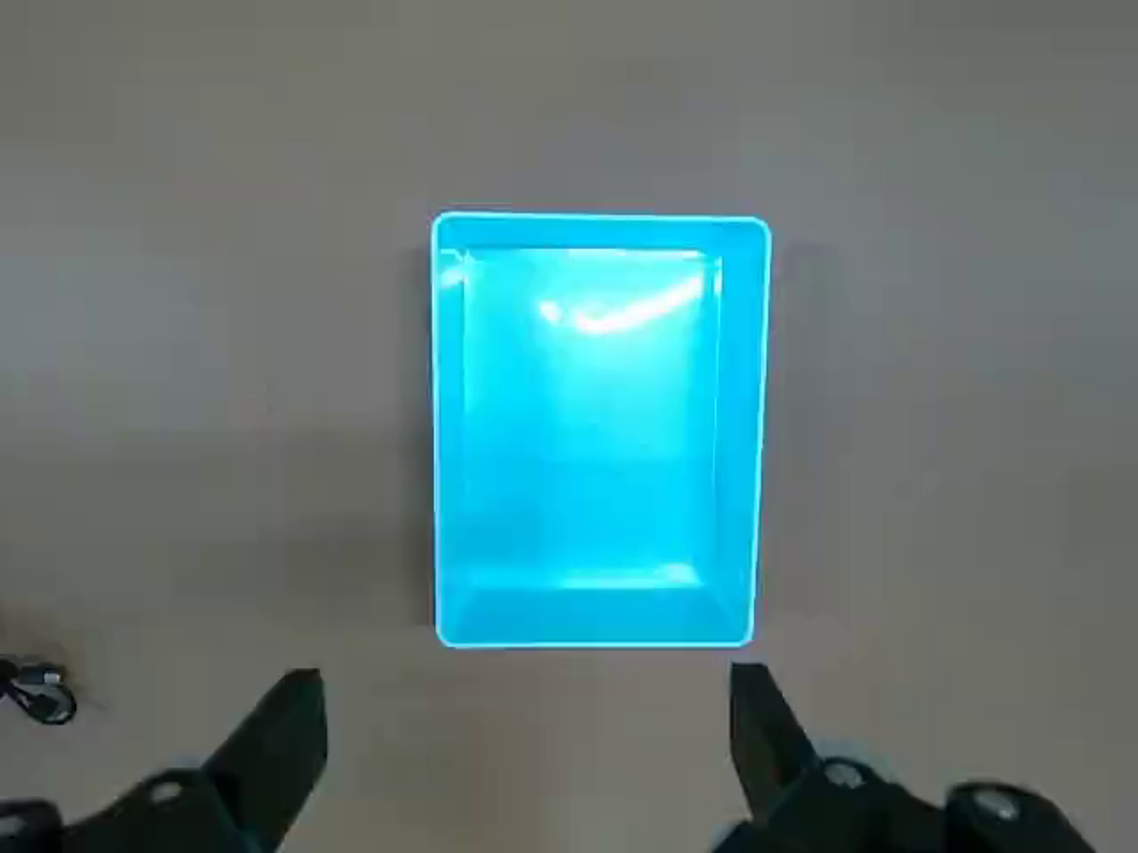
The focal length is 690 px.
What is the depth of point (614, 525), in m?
0.61
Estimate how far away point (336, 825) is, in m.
0.62
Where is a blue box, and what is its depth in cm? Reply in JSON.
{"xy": [596, 429], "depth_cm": 59.9}
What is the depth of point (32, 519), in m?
0.59
